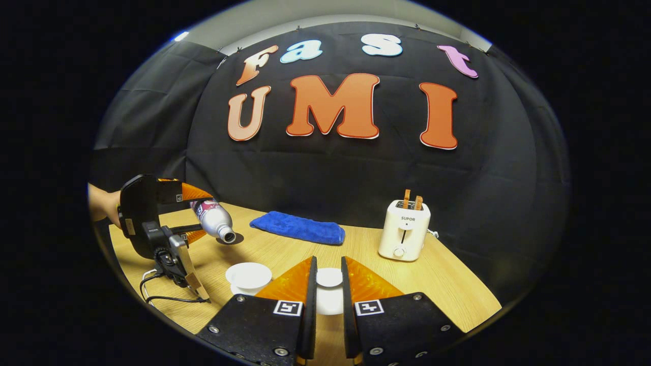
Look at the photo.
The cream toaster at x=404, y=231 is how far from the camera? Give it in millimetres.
approx. 339 millimetres
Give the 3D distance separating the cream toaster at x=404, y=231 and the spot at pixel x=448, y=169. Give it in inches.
approx. 12.0 inches
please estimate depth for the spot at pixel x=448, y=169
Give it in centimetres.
approx. 43.1 centimetres
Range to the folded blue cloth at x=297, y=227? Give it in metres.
approx. 0.553 metres
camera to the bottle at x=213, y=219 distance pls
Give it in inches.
approx. 8.4 inches
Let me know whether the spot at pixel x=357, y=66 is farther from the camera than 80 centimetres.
no
